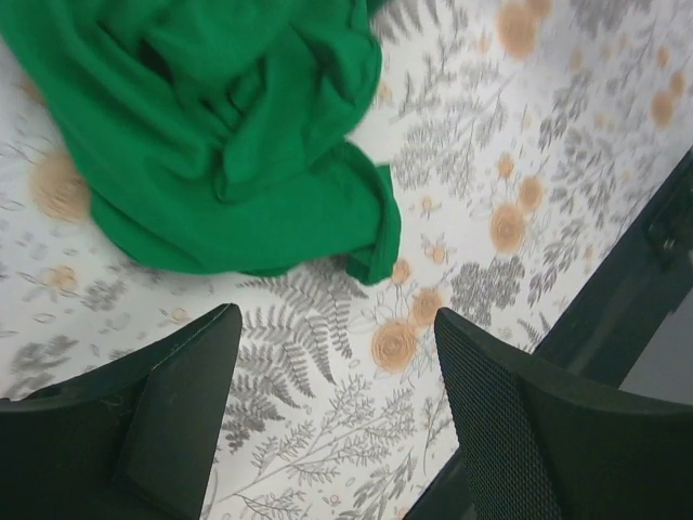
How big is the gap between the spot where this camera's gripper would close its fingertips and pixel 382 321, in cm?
17.7

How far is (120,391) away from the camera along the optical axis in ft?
0.24

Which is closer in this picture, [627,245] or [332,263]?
[332,263]

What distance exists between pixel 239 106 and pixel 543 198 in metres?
0.29

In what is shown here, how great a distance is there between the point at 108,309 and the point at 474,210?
279 millimetres

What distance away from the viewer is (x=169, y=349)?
10.1 centimetres

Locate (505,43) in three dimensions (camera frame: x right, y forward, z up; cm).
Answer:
(14.3, 36.0, 18.8)

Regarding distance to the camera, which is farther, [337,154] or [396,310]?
[396,310]

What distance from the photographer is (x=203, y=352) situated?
11.2 centimetres

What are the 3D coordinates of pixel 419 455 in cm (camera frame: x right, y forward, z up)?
(6.6, 34.2, -15.5)

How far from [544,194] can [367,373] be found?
23.1cm

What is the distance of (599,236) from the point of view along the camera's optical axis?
1.383ft

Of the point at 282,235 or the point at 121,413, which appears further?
the point at 282,235

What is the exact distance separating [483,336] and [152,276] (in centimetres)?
20.6

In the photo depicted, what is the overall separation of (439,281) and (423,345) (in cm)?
5.2

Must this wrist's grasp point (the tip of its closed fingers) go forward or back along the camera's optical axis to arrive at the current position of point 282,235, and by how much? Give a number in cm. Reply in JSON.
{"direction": "forward", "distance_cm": 8.5}

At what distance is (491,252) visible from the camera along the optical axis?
36.3cm

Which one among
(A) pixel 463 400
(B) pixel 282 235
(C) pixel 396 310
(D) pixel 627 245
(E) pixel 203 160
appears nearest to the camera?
(A) pixel 463 400

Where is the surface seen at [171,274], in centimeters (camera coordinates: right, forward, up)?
(-10.1, 25.8, -0.6)

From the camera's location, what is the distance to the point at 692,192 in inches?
18.60

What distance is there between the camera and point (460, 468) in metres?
0.36

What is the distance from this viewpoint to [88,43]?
0.17 m

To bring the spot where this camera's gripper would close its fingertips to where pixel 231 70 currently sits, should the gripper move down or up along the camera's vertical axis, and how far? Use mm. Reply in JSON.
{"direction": "up", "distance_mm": 102}

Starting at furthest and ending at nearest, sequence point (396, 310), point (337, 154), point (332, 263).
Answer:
point (396, 310) > point (332, 263) > point (337, 154)

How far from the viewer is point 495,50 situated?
35.5cm

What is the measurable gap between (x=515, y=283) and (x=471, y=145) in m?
0.13

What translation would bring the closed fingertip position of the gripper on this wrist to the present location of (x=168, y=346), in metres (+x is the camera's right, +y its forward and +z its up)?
(-0.040, -0.047, -0.002)
